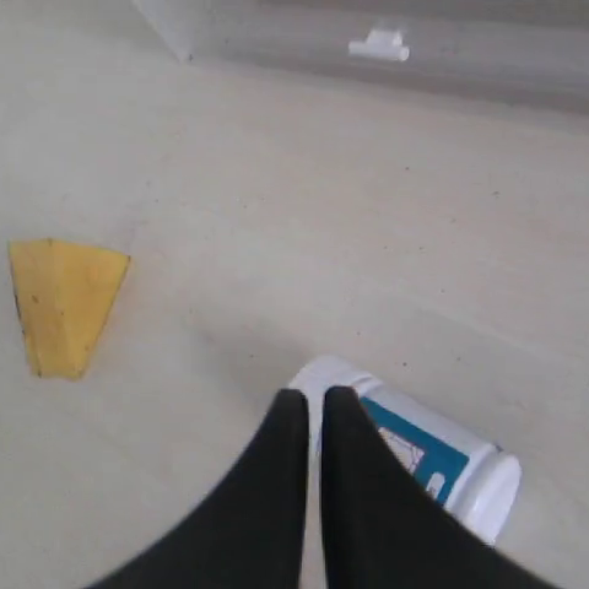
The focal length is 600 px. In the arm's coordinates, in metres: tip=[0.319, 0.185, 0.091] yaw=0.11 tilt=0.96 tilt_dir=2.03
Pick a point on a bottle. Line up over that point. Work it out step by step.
Bottle: at (464, 471)
Going straight down, the gripper lands at: (435, 503)
Error right in the image ≈ 0.016 m
Error up in the image ≈ 0.003 m
Image right, in the arm's axes = (cos(yaw), sin(yaw)) = (cos(0.11), sin(0.11)) = (0.994, 0.110)
Image up, in the arm's axes = (-sin(yaw), cos(yaw)) = (-0.110, 0.994)
Move = error right × image right + error up × image up = 0.016 × (0.994, 0.110) + 0.003 × (-0.110, 0.994) = (0.016, 0.005) m
Goal = tip + move = (0.319, 0.185) + (0.016, 0.005) = (0.335, 0.190) m
Distance to move = √(0.016² + 0.005²) = 0.017 m
Lined up before the move (within 0.02 m)? 0.017 < 0.02, so yes
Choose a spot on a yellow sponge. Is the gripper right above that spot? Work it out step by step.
Yellow sponge: at (66, 282)
Going straight down, the gripper lands at: (435, 503)
Error right in the image ≈ -0.164 m
Error up in the image ≈ 0.105 m
Image right, in the arm's axes = (cos(yaw), sin(yaw)) = (cos(0.11), sin(0.11)) = (0.994, 0.110)
Image up, in the arm's axes = (-sin(yaw), cos(yaw)) = (-0.110, 0.994)
Move = error right × image right + error up × image up = -0.164 × (0.994, 0.110) + 0.105 × (-0.110, 0.994) = (-0.175, 0.086) m
Goal = tip + move = (0.319, 0.185) + (-0.175, 0.086) = (0.144, 0.271) m
Distance to move = √((-0.175)² + 0.086²) = 0.195 m
Lined up (within 0.02 m)? 0.195 ≥ 0.02, so no
